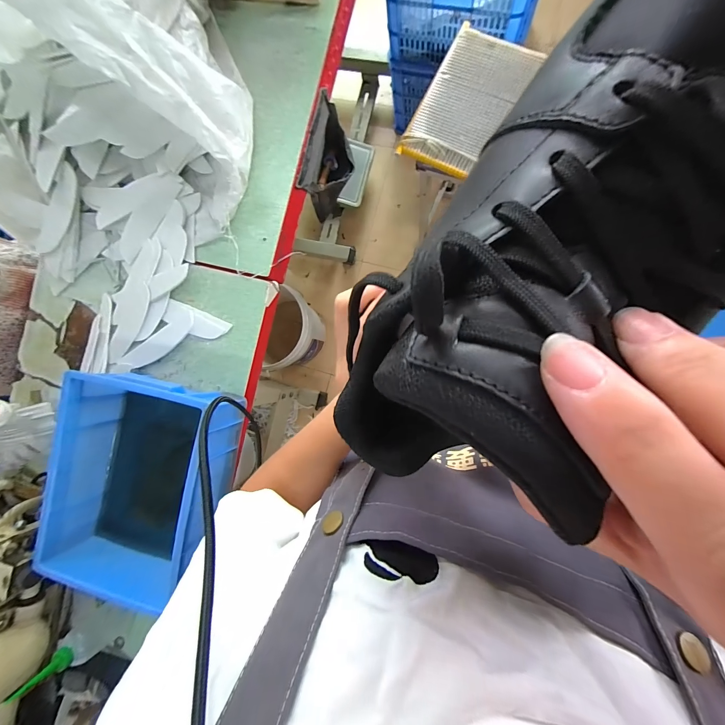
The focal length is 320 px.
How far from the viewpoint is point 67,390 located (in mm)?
498

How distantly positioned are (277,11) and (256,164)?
0.958 feet

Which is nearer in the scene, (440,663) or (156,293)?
(440,663)

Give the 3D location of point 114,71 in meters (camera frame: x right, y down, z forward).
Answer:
(-0.338, -0.398, 0.435)

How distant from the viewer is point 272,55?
601 millimetres

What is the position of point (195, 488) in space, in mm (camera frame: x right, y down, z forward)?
(-254, 191, 483)

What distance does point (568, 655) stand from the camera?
0.15 metres

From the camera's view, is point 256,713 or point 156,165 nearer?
point 256,713

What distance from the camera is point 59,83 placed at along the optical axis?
510 mm

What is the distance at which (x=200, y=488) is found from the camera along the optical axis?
19.34 inches

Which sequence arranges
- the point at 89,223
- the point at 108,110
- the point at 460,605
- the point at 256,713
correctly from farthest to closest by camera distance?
the point at 89,223 > the point at 108,110 > the point at 460,605 > the point at 256,713

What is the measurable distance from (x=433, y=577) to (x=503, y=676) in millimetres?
48

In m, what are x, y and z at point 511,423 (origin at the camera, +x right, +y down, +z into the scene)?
(0.034, 0.014, 0.073)

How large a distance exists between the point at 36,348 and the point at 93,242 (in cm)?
25.6

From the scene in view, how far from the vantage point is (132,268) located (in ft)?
2.01

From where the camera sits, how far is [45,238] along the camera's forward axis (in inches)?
23.83

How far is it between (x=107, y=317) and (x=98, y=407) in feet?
0.59

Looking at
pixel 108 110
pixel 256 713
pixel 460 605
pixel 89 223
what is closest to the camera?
pixel 256 713

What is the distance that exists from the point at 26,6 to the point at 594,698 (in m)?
0.88

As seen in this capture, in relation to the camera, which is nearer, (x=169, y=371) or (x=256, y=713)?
(x=256, y=713)

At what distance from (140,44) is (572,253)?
66.5cm

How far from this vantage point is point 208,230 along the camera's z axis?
24.05 inches

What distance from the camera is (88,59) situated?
433 mm
